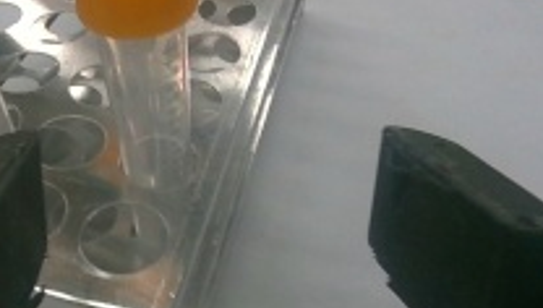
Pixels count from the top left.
How much is the distance from the surface at (137, 63) to the surface at (249, 87)? In m, please.
0.060
Depth estimate for the surface at (63, 121), please. In m, please.
0.138
Need depth of the surface at (351, 165) from the camera. In m, please.
0.249
the depth at the surface at (137, 63)? In m, please.
0.102
What's the z-distance of the surface at (515, 163) from the camera? In m, please.
0.261
Can you tell me which is farther away, the surface at (473, 199) or the surface at (301, 184)?
surface at (301, 184)
I need to know if the surface at (249, 87) is closer than 0.09 metres to the camera. Return a boolean.
false
